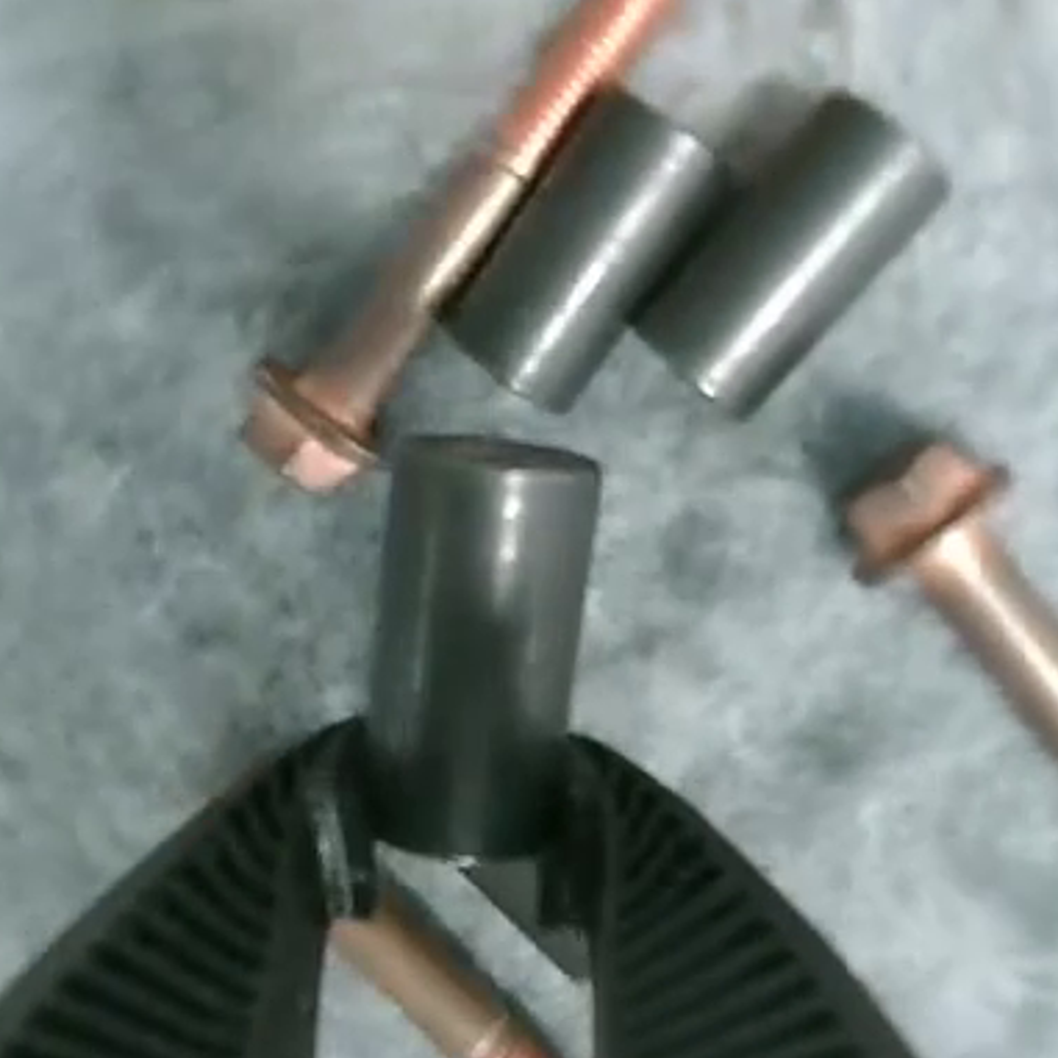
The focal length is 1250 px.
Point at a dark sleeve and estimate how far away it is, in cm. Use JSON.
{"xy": [479, 628], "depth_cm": 11.6}
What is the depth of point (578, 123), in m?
0.146
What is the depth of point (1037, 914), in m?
0.147
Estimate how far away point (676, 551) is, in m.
0.154
